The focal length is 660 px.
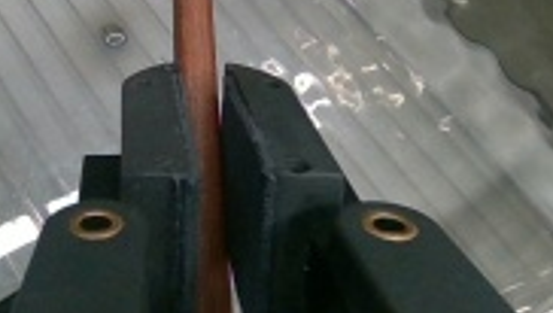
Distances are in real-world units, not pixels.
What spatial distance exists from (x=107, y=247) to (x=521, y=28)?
15.4 centimetres

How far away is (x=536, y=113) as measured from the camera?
0.674ft

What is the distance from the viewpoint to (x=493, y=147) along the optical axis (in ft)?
0.691

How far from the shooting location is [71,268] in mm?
63

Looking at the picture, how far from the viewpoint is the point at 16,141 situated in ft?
0.553

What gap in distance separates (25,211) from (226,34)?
0.265 ft

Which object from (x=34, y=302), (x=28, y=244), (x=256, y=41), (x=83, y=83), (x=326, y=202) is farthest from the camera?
(x=256, y=41)

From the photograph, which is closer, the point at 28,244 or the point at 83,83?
the point at 28,244

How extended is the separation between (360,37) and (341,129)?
0.111 feet

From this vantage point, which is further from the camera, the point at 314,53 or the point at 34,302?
the point at 314,53

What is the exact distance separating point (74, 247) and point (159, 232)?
14mm

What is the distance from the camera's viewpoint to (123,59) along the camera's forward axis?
188 millimetres

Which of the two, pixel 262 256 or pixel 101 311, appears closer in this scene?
pixel 101 311

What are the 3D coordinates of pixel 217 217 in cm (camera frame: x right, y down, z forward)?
(-0.9, 0.9, 9.5)

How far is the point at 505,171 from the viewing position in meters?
0.209

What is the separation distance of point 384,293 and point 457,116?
6.08 inches

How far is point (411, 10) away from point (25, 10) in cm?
11.6

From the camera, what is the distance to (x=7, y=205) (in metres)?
0.161

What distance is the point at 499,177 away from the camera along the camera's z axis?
20.8 cm

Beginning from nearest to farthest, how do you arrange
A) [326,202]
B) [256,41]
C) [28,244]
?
[326,202]
[28,244]
[256,41]

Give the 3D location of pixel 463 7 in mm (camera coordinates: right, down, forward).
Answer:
(51, -42, 195)

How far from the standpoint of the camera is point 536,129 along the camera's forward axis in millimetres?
209

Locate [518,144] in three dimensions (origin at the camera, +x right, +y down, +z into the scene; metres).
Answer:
(0.069, -0.004, 0.211)
